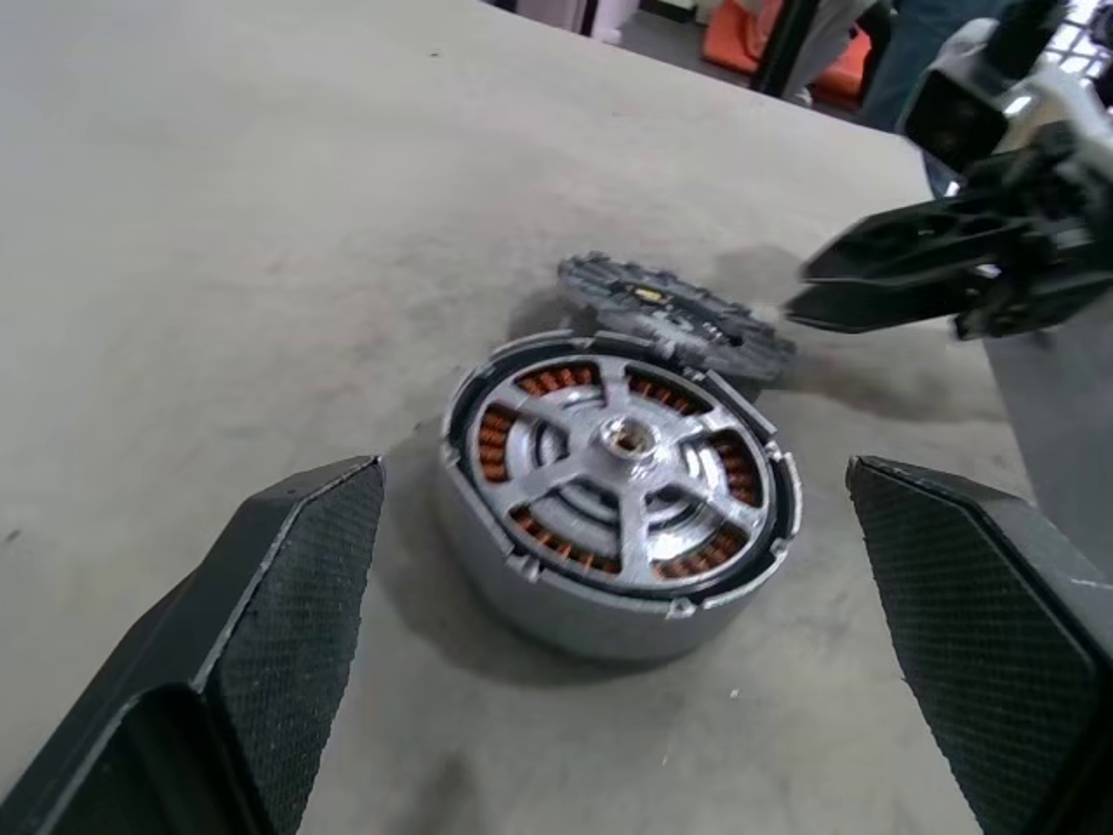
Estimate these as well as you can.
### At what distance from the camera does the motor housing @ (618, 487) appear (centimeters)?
16.2 centimeters

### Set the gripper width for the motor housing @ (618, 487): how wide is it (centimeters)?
8.7 centimeters

